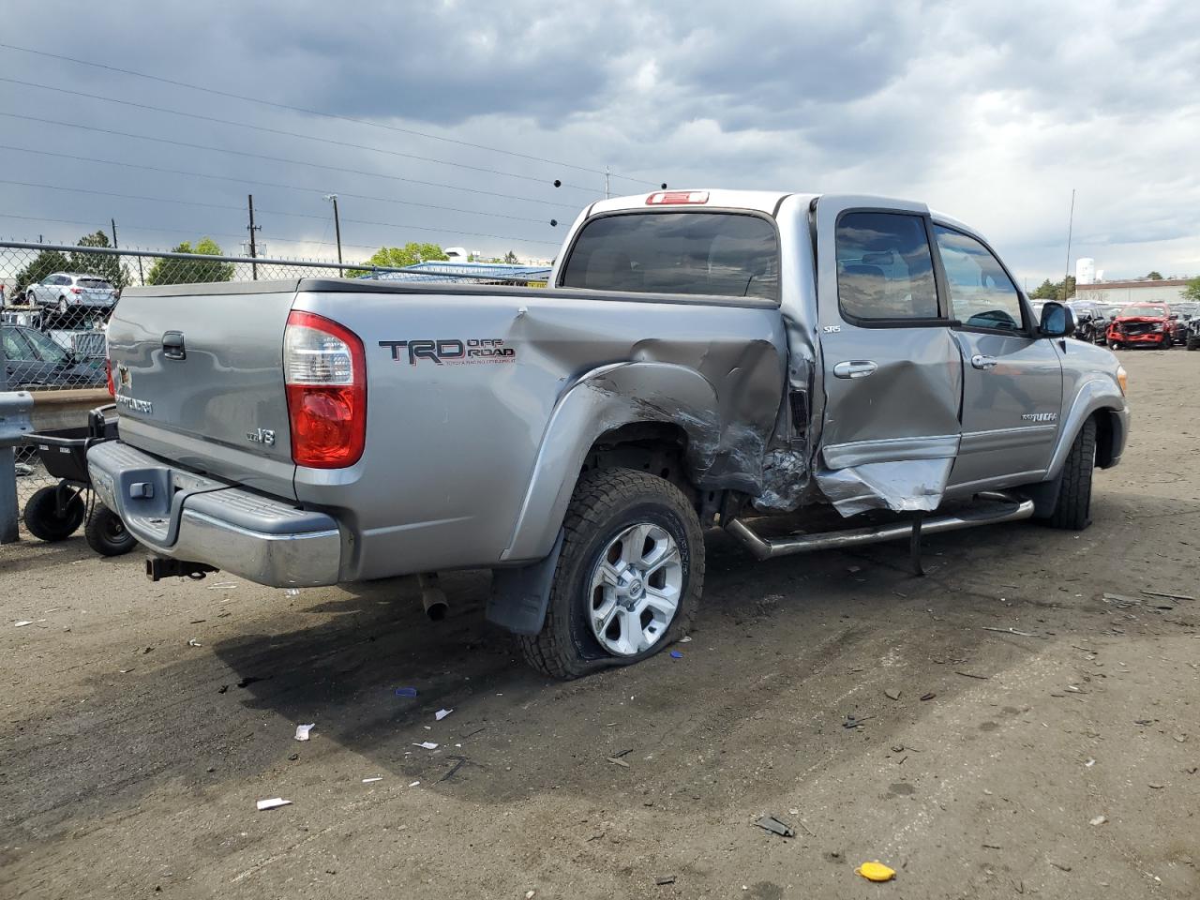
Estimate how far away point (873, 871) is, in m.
2.574
